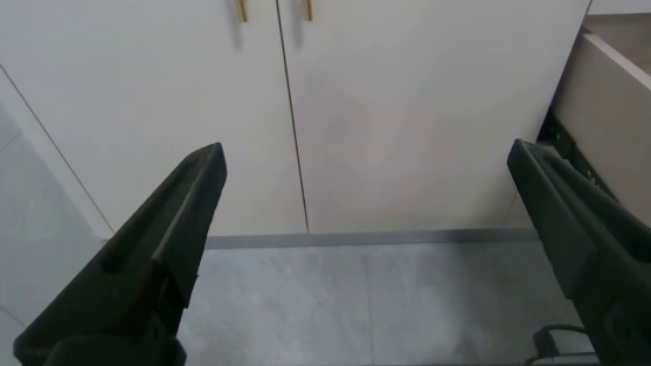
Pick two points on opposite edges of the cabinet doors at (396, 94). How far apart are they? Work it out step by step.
Actual size ≈ 38.3 cm
Endpoints: (295, 94), (552, 94)
Size in the image = 552 - 295 = 257 px
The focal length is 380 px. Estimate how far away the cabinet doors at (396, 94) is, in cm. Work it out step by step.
Distance from the camera = focal length × actual size / size in the image = 380 × 38.3 / 257 = 56.6 cm
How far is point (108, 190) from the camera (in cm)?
65.6
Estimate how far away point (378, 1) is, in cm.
46.7
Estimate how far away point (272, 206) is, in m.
0.708
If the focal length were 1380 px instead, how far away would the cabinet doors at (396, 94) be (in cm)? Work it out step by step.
Distance from the camera = focal length × actual size / size in the image = 1380 × 38.3 / 257 = 205.7 cm
